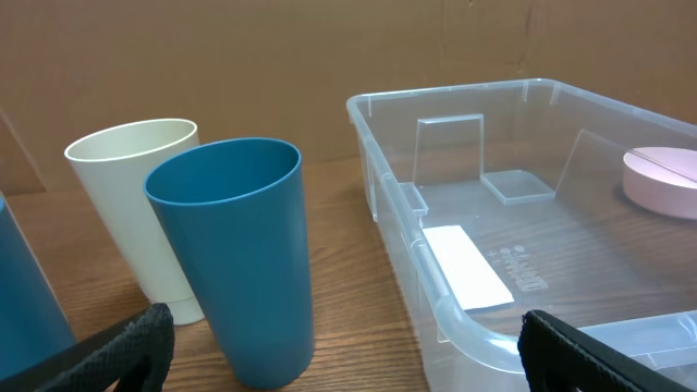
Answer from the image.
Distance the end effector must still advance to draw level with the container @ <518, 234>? Approximately 11 in.
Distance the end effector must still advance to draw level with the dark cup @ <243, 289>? Approximately 3 in.
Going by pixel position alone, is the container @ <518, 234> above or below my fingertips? Above.
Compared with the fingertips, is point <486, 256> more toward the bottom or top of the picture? Top.
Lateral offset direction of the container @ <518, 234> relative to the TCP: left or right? Right.
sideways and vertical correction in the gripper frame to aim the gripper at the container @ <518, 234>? 8 in to the right, 6 in down.
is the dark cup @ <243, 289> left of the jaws Yes.
